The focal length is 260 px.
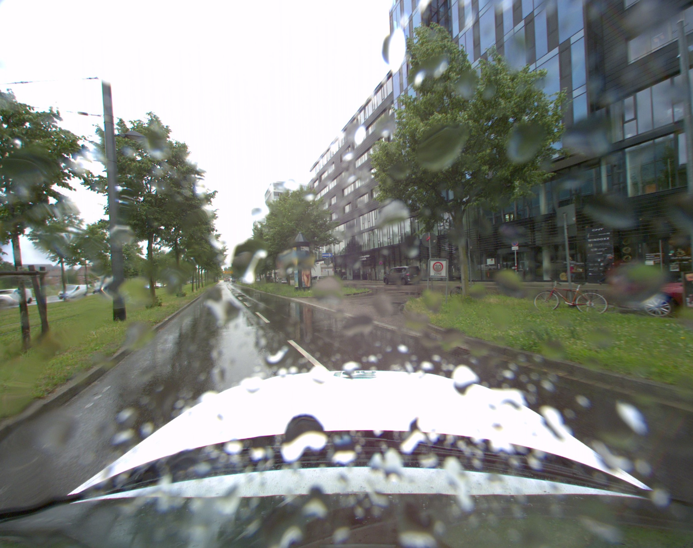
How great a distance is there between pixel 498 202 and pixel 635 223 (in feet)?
44.6

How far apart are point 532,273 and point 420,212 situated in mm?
14715

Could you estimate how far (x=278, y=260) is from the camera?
38.6 metres

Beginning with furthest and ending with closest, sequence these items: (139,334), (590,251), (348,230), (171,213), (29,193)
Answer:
(348,230) > (590,251) > (171,213) > (139,334) > (29,193)

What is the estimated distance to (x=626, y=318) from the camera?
6.11m

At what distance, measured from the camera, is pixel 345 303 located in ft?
43.9

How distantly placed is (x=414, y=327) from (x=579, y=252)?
2303cm

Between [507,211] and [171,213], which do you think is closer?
[171,213]

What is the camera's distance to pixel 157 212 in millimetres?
13824

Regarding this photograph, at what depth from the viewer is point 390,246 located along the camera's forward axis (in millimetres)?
36746

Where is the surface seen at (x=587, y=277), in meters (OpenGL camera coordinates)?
(15.74, -0.32, -17.30)

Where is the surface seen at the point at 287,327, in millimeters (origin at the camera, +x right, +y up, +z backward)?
(-1911, -1628, -7773)

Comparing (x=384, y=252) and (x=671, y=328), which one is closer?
(x=671, y=328)

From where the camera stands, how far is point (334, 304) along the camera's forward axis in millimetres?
13069

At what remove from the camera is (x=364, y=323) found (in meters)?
8.00

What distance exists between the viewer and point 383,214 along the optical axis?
10955 millimetres

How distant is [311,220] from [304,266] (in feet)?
20.9

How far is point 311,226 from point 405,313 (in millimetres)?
23806

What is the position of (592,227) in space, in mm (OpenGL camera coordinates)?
(15259, 2801, -16380)

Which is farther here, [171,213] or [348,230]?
[348,230]

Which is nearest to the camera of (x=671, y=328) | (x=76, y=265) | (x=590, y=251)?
(x=671, y=328)

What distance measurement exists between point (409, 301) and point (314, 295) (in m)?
9.55

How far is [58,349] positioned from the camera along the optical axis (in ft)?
16.7
